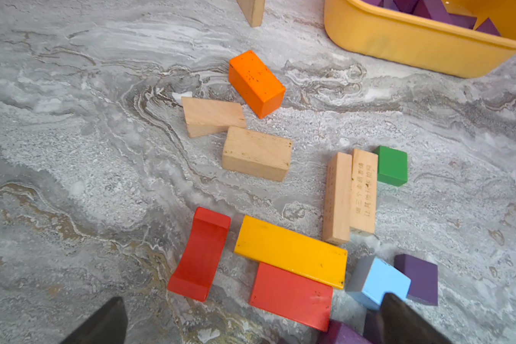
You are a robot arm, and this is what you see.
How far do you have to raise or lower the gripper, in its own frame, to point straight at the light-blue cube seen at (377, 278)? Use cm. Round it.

Shift 7 cm down.

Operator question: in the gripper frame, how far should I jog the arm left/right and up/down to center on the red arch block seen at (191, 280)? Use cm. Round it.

Shift 4 cm to the left and 7 cm down.

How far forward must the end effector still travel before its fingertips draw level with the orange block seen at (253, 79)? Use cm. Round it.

I'd say 20 cm.

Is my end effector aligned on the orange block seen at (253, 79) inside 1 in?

no

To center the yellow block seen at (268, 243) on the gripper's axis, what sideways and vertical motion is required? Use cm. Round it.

In gripper coordinates, pointing the fingers straight at the yellow block seen at (268, 243) calls for a shift of 1 cm to the right and 6 cm down.

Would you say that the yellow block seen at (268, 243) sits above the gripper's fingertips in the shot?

Yes.

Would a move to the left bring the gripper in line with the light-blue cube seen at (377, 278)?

no

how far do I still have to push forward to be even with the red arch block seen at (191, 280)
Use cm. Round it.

Close to 7 cm.

